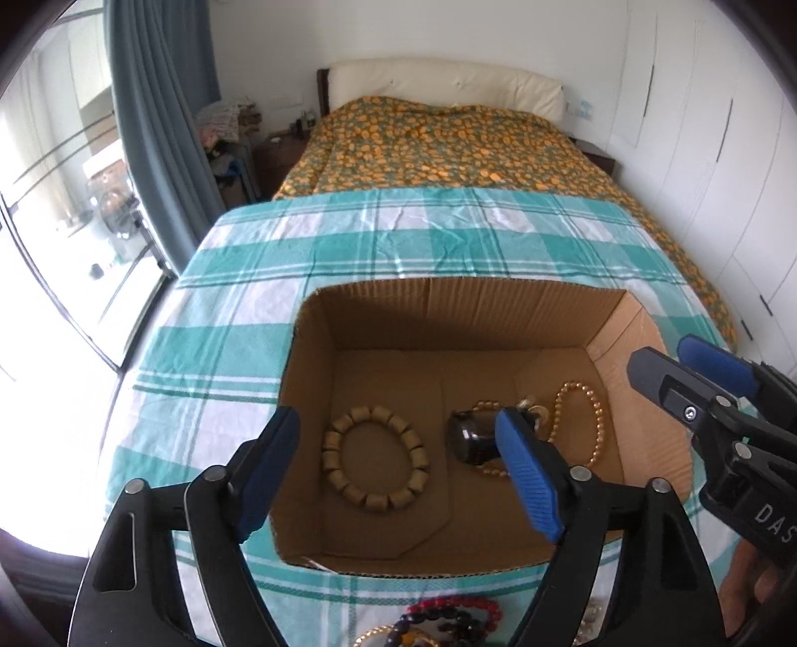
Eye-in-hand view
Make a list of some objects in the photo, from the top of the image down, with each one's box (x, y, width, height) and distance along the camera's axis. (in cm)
- floral blanket: [276, 97, 461, 252], 147.1 cm
- wooden nightstand: [253, 135, 55, 65], 183.5 cm
- wooden nightstand: [569, 137, 47, 40], 170.7 cm
- cardboard box: [271, 278, 421, 298], 29.8 cm
- gold bead bracelet: [547, 381, 58, 87], 24.3 cm
- wooden bead bracelet: [322, 405, 108, 108], 23.4 cm

